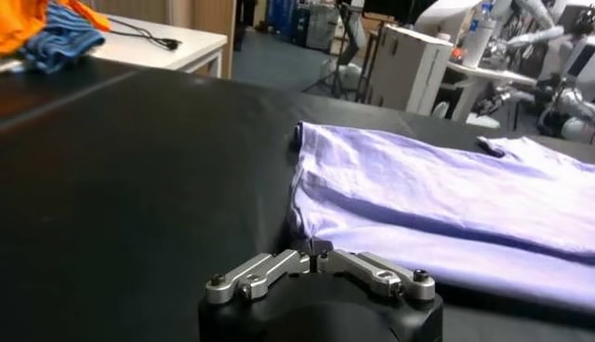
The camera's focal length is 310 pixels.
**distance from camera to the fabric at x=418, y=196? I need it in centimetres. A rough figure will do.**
32 cm

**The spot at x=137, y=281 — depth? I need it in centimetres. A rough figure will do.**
20 cm

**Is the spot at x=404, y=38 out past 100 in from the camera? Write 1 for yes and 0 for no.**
0

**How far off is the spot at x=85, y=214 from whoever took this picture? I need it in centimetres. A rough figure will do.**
24 cm

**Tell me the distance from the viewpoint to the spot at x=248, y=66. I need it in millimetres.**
4133 mm

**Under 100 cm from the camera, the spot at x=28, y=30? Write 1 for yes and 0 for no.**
1

